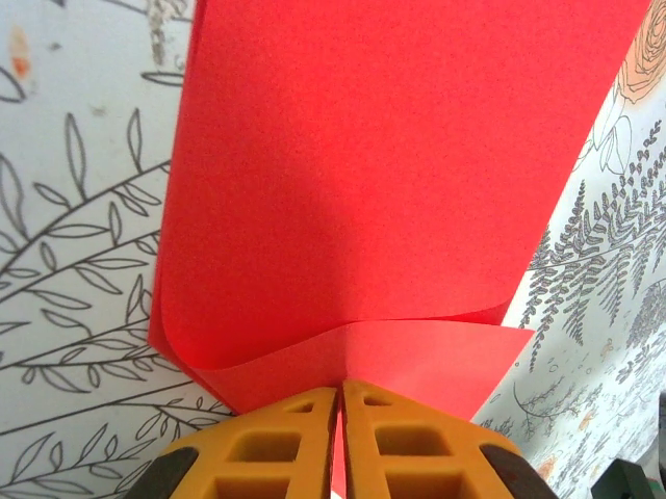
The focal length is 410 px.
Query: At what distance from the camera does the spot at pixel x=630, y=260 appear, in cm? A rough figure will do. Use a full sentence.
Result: Measured from the camera, the spot at pixel x=630, y=260 is 18 cm away.
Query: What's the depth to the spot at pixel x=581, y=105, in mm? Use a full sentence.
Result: Measured from the camera, the spot at pixel x=581, y=105 is 101 mm away.
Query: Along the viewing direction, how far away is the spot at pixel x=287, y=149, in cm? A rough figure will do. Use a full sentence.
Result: The camera sees the spot at pixel x=287, y=149 at a depth of 6 cm.
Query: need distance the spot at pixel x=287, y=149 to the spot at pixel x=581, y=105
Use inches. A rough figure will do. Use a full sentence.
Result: From the spot at pixel x=287, y=149 to the spot at pixel x=581, y=105 it is 3 in.
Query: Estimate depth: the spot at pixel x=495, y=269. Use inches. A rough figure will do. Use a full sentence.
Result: Looking through the camera, the spot at pixel x=495, y=269 is about 4 in away.
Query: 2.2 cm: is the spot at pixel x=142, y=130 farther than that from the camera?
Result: Yes.
